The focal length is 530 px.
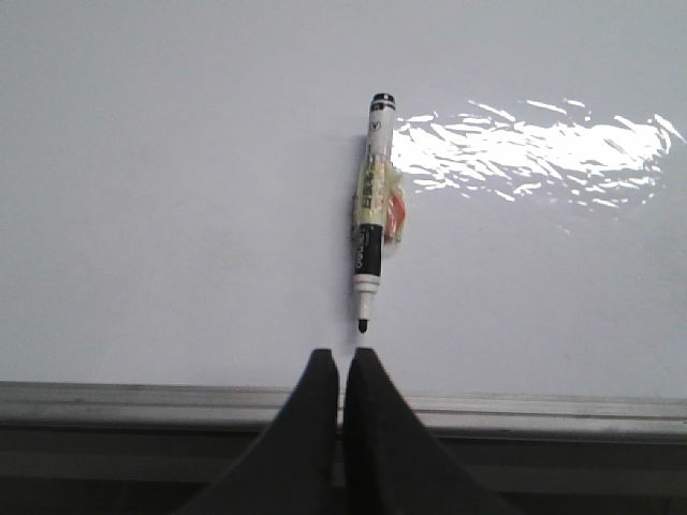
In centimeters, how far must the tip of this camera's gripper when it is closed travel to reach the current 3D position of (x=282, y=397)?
17.1

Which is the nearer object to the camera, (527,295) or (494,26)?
(527,295)

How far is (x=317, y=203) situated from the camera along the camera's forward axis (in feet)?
1.036

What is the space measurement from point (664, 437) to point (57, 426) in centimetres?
30.7

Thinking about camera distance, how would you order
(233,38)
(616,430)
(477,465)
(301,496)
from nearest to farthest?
(301,496)
(616,430)
(477,465)
(233,38)

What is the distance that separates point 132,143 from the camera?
32.7 centimetres

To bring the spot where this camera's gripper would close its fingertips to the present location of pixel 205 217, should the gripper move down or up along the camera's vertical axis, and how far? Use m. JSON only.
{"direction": "up", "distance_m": 0.044}

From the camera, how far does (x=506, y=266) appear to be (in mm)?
303

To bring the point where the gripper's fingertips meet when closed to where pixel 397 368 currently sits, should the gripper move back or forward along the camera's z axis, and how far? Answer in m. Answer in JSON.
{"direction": "forward", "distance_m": 0.168}

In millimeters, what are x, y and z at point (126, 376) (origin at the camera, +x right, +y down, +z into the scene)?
(-115, 74, 281)

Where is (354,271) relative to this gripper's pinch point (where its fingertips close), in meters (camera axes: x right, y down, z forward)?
(0.006, -0.014, 0.168)

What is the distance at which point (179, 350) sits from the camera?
0.285 metres

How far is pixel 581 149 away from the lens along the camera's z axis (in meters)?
0.330

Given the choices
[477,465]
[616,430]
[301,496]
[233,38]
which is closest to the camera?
[301,496]

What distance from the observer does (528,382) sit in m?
0.282

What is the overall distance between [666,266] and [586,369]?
7.9 centimetres

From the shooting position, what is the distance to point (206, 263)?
302mm

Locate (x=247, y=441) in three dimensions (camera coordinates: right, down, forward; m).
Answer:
(-0.052, 0.110, 0.284)

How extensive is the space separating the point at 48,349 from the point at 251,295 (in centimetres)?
10.9

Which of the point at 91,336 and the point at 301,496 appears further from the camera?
the point at 91,336

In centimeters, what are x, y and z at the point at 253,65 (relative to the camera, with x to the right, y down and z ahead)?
(-5.9, -11.1, 34.8)

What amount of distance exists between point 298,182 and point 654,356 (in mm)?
220

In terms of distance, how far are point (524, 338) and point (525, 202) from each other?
0.268 ft

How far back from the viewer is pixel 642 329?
293 mm

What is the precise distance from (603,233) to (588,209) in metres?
0.016

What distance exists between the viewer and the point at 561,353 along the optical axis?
0.288 m

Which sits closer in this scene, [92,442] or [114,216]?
[92,442]
